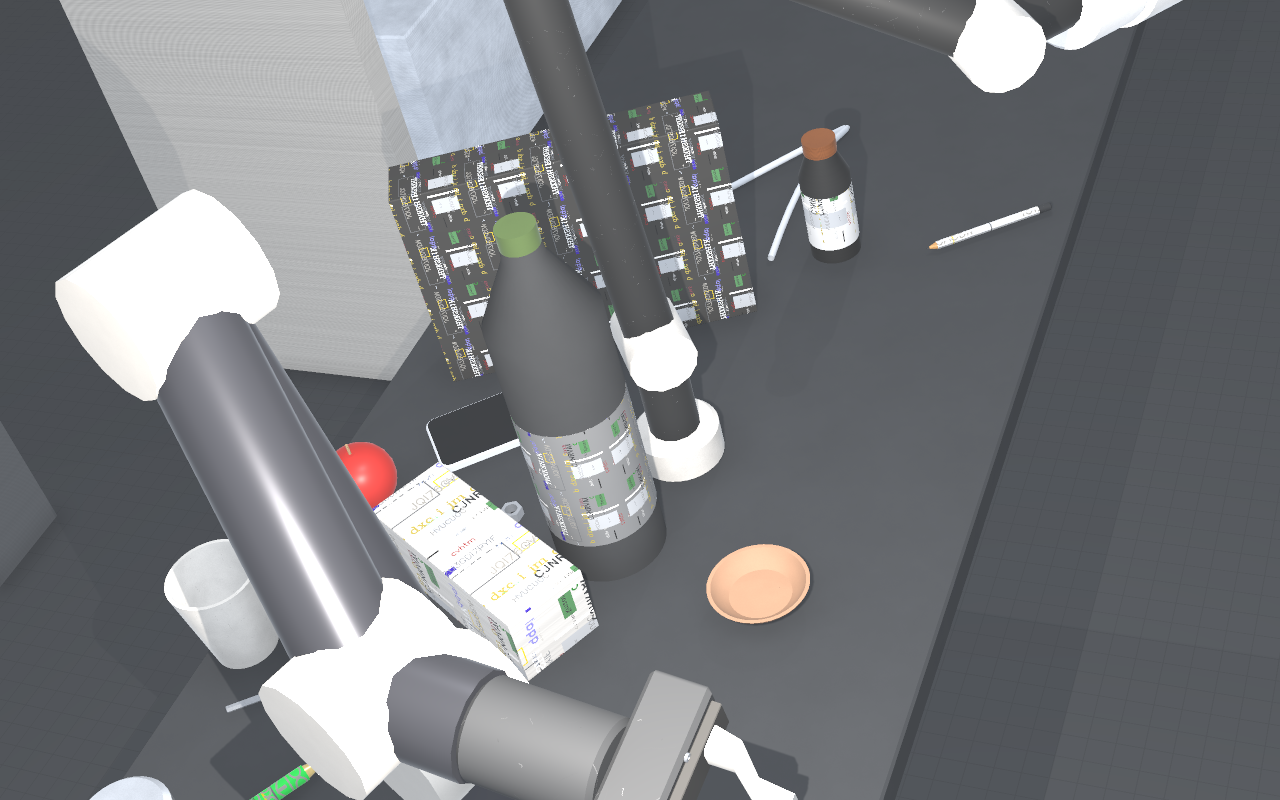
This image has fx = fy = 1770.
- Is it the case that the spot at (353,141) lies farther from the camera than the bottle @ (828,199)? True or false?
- true
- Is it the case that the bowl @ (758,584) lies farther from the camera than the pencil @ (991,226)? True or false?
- false
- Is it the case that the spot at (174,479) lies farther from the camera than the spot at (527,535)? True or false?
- true
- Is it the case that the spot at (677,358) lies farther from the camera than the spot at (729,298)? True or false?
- false
